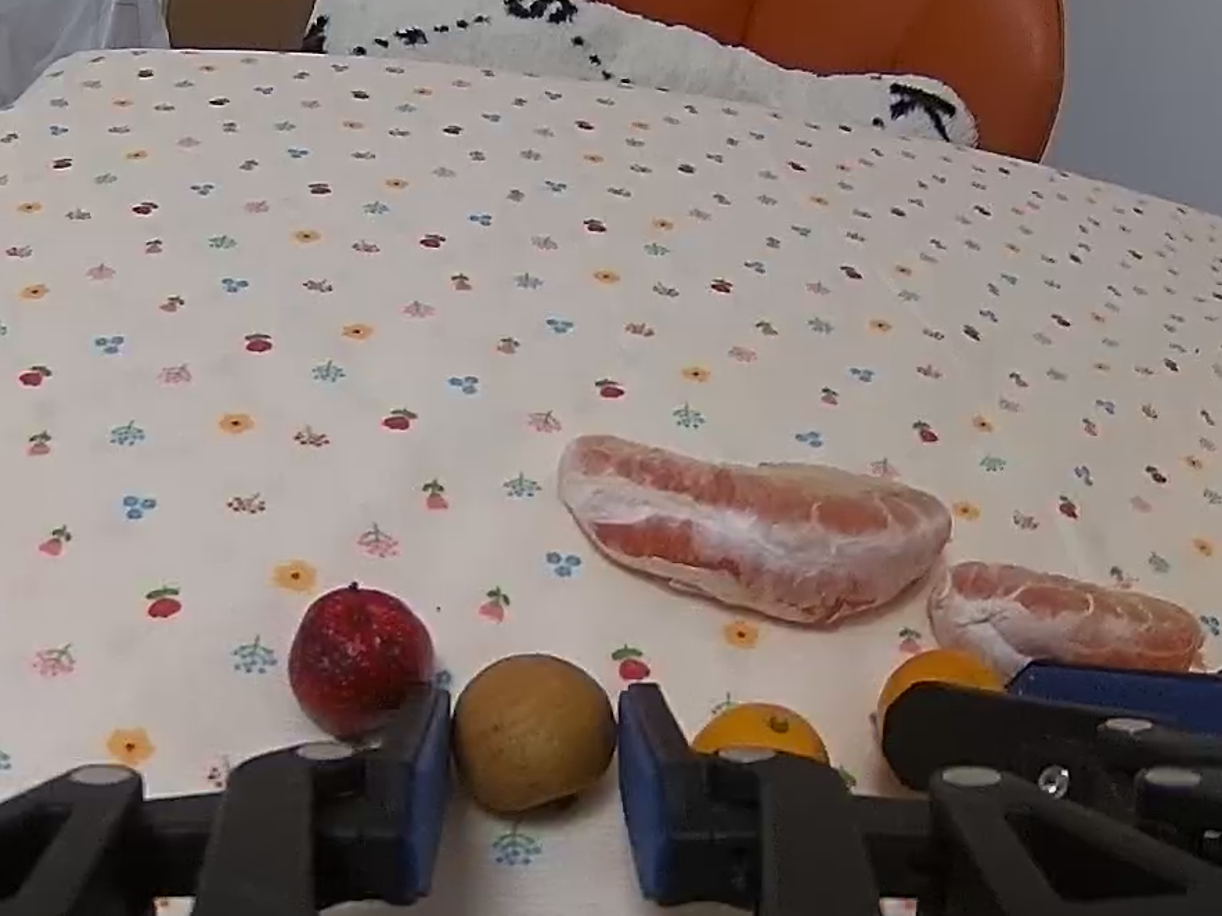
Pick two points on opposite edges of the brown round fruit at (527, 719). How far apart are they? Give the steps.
Actual size ≈ 2.4 cm
Endpoints: (507, 657), (555, 800)
Size in the image = √((555 - 507)² + (800 - 657)²) = 151 px
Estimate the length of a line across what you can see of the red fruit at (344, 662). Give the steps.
Actual size ≈ 2.4 cm
Endpoints: (299, 703), (407, 608)
Size in the image = √((407 - 299)² + (703 - 608)²) = 144 px
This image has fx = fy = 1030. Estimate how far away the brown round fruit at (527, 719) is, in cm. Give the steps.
Depth = focal length × actual size / size in the image = 1030 × 2.4 / 151 = 16.4 cm
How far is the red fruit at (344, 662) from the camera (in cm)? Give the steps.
Depth = focal length × actual size / size in the image = 1030 × 2.4 / 144 = 17.2 cm
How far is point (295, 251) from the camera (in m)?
0.28
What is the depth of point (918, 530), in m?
0.21
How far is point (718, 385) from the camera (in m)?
0.27
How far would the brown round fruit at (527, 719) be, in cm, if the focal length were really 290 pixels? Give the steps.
Depth = focal length × actual size / size in the image = 290 × 2.4 / 151 = 4.6 cm
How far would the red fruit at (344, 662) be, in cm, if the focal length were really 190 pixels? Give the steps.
Depth = focal length × actual size / size in the image = 190 × 2.4 / 144 = 3.2 cm
